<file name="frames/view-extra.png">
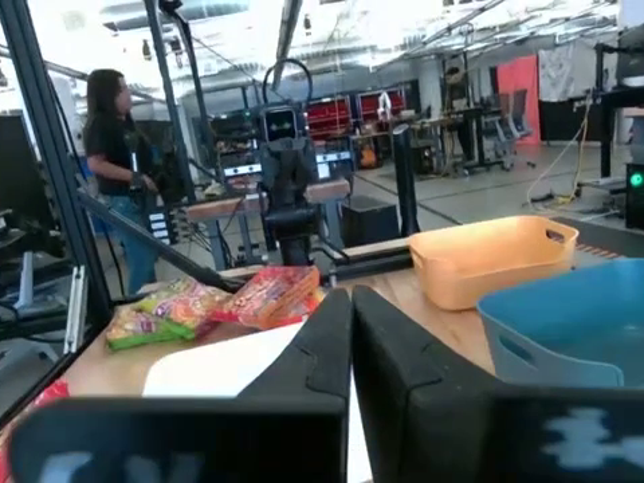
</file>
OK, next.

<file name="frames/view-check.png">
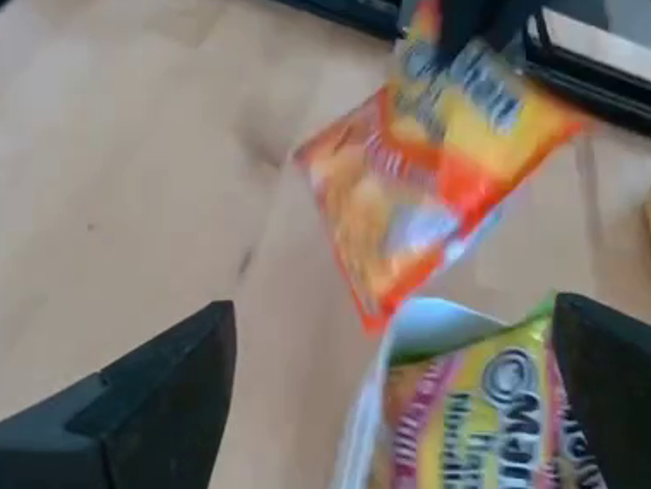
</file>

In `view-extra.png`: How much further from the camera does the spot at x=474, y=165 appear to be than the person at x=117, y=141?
11.6 feet

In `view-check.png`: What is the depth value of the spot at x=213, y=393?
0.3 feet

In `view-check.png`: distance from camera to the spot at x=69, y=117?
1.2 feet

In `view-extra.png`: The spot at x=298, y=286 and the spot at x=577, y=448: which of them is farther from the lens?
The spot at x=298, y=286

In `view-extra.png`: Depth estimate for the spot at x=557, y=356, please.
1.1 feet

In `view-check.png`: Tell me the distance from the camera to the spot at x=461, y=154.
0.7 feet

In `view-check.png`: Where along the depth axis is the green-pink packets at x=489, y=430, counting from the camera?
0.6 feet

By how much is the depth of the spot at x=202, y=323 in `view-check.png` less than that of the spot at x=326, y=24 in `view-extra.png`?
15.4 feet

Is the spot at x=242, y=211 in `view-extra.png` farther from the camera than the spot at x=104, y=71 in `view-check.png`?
Yes

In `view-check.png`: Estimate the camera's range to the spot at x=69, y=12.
1.4 feet

